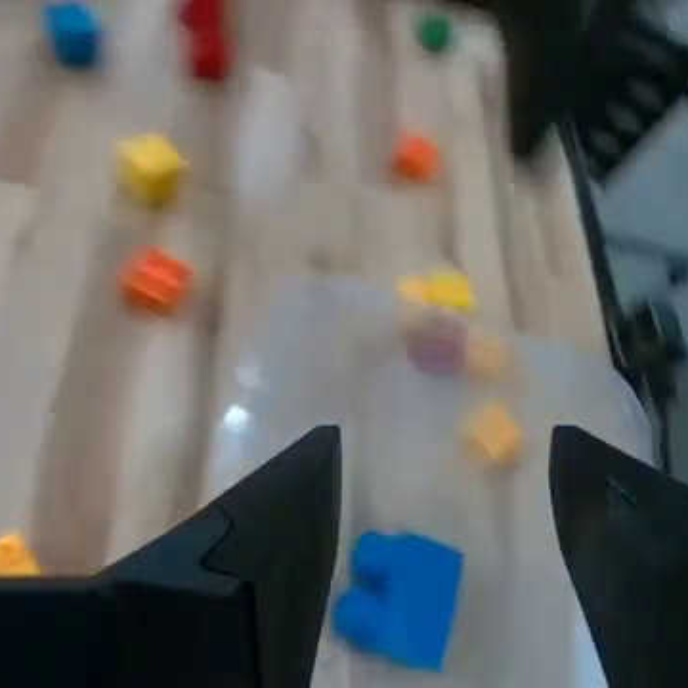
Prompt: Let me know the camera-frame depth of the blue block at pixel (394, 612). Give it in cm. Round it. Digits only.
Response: 33

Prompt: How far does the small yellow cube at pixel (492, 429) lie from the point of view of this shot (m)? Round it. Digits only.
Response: 0.42

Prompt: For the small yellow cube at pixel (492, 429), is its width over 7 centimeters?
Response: no

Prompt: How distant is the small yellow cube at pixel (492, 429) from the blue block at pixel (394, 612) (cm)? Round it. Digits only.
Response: 14

